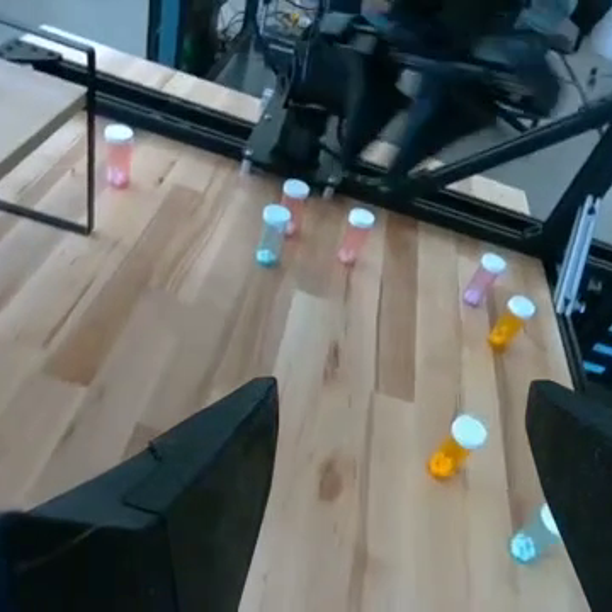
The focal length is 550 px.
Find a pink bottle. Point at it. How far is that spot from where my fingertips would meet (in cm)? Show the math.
Where the fingertips would meet: at (414, 407), depth ~ 11.0 cm
Pink bottle: at (490, 269), depth ~ 60.8 cm
Forward = object depth - fingertip depth = 60.8 - 11.0 = 49.8 cm
Right of the fingertips ~ 13.0 cm
Down from the fingertips ~ -6.5 cm
Distance = sqrt(forward**2 + right**2 + down**2) = sqrt(49.8**2 + 13.0**2 + (-6.5)**2) = 51.9 cm
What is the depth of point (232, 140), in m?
0.704
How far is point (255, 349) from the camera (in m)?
0.499
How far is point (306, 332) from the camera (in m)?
0.533
